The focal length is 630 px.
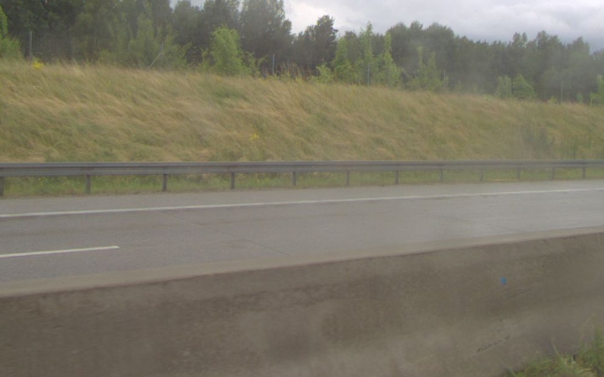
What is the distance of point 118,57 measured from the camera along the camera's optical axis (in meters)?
27.9

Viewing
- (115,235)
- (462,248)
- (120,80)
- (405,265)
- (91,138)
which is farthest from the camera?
(120,80)

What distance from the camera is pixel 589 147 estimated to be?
3325 centimetres

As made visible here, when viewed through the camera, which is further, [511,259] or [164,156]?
[164,156]

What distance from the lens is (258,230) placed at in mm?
9786

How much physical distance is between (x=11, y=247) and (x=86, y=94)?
14.8 metres

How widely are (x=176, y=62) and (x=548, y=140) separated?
60.1 ft

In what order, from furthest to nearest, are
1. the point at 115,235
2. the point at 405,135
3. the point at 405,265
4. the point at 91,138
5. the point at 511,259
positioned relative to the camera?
the point at 405,135 → the point at 91,138 → the point at 115,235 → the point at 511,259 → the point at 405,265

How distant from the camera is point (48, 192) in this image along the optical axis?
529 inches

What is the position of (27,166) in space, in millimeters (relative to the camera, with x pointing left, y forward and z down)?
(6355, 14199, -486)

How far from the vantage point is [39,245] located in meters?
8.13

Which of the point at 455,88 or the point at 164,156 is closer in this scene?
the point at 164,156

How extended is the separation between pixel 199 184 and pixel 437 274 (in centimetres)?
1315

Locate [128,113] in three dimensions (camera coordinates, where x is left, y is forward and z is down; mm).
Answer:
(6050, 21381, -2497)

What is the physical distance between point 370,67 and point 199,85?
12.5 m

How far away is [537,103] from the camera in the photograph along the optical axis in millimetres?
37329

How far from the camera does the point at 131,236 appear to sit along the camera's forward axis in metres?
9.02

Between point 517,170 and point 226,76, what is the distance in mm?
12181

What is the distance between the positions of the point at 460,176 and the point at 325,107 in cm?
728

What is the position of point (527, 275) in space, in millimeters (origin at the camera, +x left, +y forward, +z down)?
(-1498, 4404, 551)

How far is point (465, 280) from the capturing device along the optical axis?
13.5ft

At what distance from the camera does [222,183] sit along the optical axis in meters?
17.2

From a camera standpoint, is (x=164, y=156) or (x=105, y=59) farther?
(x=105, y=59)
